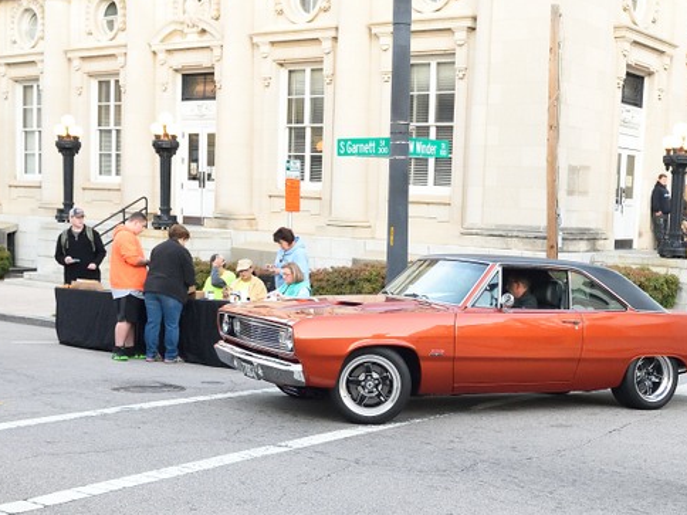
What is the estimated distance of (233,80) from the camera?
27321 mm

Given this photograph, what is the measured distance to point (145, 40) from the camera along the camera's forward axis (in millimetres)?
29642

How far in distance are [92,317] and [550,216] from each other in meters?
8.33

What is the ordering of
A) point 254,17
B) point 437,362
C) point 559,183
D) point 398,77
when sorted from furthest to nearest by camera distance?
point 254,17 > point 559,183 > point 398,77 > point 437,362

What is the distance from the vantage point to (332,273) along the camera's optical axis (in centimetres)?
1996

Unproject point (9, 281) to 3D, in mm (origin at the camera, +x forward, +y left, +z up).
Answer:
(27745, 8105, -635)

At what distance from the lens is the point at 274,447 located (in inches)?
327

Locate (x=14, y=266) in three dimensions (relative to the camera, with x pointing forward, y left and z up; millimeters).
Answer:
(32112, 9216, -292)

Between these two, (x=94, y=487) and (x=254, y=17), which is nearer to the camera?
(x=94, y=487)

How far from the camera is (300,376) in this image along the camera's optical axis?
9261 millimetres

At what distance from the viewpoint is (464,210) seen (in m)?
23.2

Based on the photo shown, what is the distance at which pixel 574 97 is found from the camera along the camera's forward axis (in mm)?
21826

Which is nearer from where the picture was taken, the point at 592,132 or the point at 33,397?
the point at 33,397

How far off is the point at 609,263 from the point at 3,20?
21865 millimetres

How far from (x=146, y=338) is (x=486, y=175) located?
35.1 feet

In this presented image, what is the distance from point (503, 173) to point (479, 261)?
1211cm

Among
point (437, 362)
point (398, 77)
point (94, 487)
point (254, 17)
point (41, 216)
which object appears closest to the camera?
point (94, 487)

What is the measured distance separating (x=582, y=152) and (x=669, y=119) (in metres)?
4.32

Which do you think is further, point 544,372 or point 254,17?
point 254,17

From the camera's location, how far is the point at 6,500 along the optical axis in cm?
671

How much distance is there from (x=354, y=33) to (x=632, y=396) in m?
16.0

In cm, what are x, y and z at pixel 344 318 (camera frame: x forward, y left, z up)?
(931, -1, -52)

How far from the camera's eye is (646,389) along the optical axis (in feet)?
34.3
